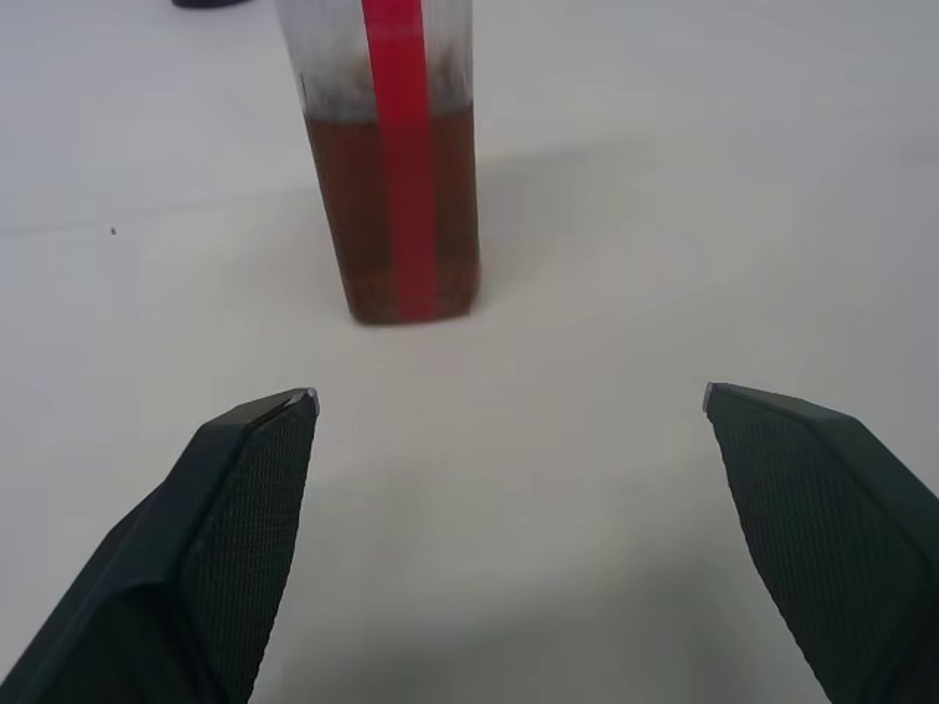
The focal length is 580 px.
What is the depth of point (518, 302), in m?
0.20
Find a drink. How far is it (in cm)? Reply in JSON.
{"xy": [346, 147], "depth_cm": 15.1}
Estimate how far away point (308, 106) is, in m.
0.15
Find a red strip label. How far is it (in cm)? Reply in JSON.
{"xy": [402, 116], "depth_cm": 14.6}
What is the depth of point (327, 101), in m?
0.14
